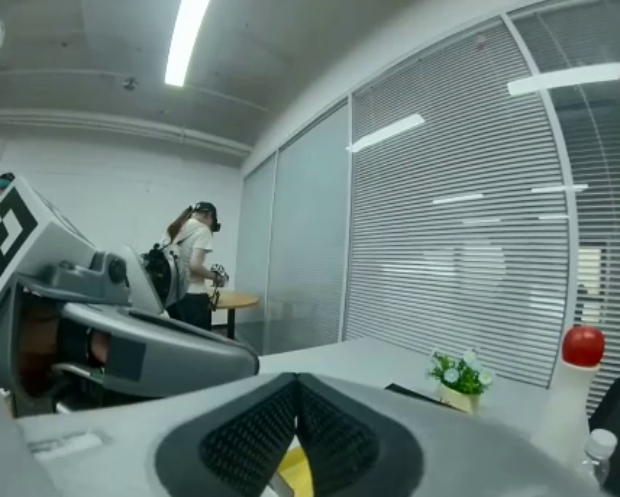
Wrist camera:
[request] Farther one, the spot at pixel (467, 212) or the spot at pixel (446, 389)?
[reply] spot at pixel (467, 212)
[request] farther from camera: the spot at pixel (100, 244) or the spot at pixel (397, 92)?
[reply] spot at pixel (100, 244)
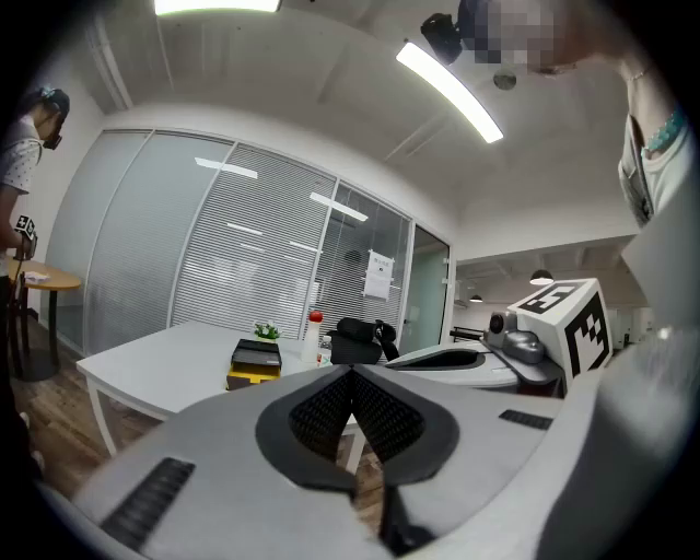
[request] Farther one, the box at (255, 359) or the spot at pixel (305, 350)?
[reply] spot at pixel (305, 350)
[request] farther from camera: the spot at pixel (244, 301) or the spot at pixel (346, 384)?
[reply] spot at pixel (244, 301)
